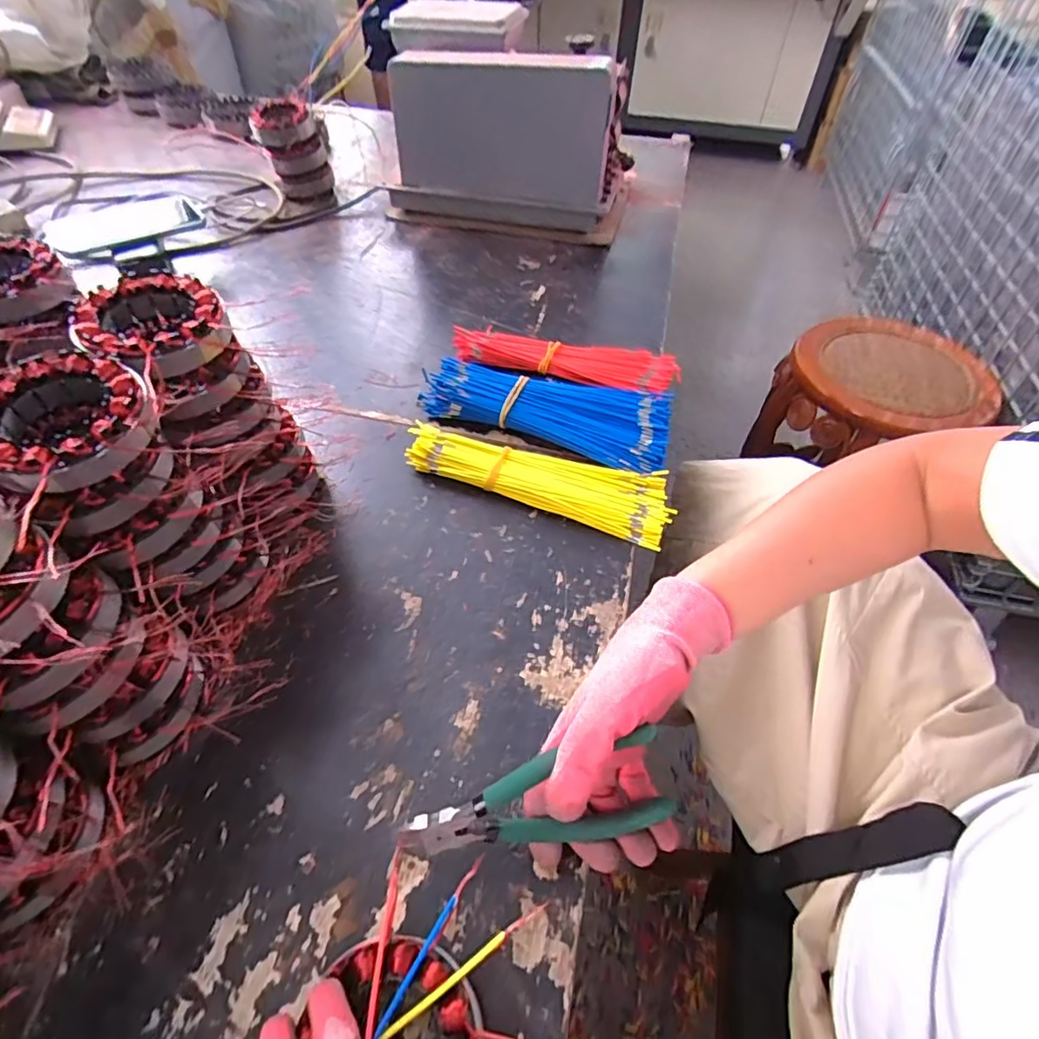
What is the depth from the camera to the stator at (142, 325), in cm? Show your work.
Edges: (70, 327), (231, 327)
True size across the view: about 10.5 cm
Size in pixels = 231 - 70 = 161 px
Focal length: about 580 px
Distance = focal length * true size / size in pixels = 580 * 10.5 / 161 = 37.8 cm
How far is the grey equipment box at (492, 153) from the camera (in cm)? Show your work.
Edges: (395, 136), (619, 136)
True size across the view: about 32.4 cm
Size in pixels = 619 - 395 = 224 px
Distance = focal length * true size / size in pixels = 580 * 32.4 / 224 = 83.9 cm
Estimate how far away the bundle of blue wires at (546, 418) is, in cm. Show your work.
Edges: (418, 396), (669, 437)
True size across the view: about 25.8 cm
Size in pixels = sqrt((669 - 418)^2 + (437 - 396)^2) = 254 px
Distance = focal length * true size / size in pixels = 580 * 25.8 / 254 = 58.9 cm
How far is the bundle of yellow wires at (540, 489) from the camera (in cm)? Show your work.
Edges: (410, 429), (670, 518)
True size across the view: about 25.4 cm
Size in pixels = sqrt((670 - 410)^2 + (518 - 429)^2) = 275 px
Distance = focal length * true size / size in pixels = 580 * 25.4 / 275 = 53.6 cm
